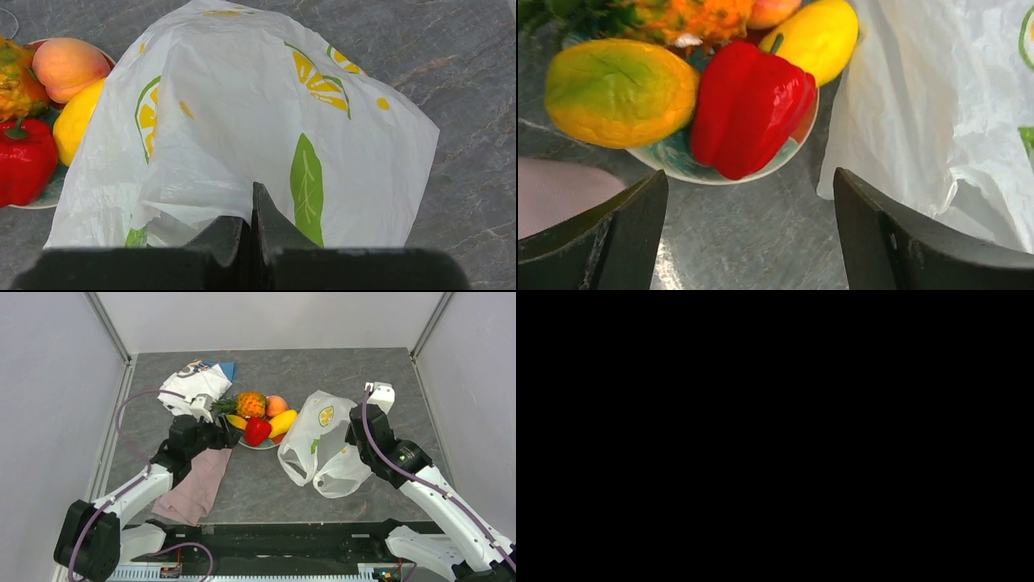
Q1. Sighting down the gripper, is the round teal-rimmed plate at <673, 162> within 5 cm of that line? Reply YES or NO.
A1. NO.

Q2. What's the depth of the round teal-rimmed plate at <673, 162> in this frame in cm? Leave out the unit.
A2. 25.7

